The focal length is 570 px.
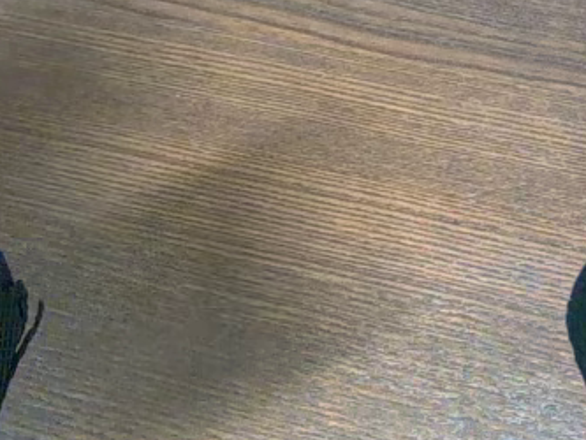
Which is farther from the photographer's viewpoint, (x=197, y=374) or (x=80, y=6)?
(x=80, y=6)

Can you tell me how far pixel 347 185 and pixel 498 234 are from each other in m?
0.063

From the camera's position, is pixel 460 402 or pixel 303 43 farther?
pixel 303 43

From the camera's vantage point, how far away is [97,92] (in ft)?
0.815

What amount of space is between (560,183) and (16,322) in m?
0.212

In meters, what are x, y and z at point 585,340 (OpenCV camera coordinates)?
(0.050, 0.021, 0.098)

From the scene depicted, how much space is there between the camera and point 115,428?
0.631ft

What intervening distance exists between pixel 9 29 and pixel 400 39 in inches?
7.26

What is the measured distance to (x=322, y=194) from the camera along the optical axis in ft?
0.757

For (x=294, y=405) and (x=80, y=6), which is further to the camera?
(x=80, y=6)

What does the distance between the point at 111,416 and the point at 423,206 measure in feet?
0.452

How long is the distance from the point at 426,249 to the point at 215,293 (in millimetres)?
82

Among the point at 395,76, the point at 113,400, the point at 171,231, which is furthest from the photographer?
the point at 395,76

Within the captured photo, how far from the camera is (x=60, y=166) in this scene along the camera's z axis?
233mm

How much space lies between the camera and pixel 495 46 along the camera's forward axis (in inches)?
10.52

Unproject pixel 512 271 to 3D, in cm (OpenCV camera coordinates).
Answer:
(8.4, 2.0, 21.9)

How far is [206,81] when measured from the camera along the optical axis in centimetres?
25.3

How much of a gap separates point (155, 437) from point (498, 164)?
16.9cm

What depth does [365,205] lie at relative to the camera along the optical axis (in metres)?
0.229

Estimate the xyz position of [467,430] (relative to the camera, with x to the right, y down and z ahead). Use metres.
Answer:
(0.059, 0.070, 0.195)

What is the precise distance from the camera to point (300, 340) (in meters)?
0.206

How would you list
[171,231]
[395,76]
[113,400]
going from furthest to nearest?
1. [395,76]
2. [171,231]
3. [113,400]

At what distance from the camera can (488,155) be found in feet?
0.791
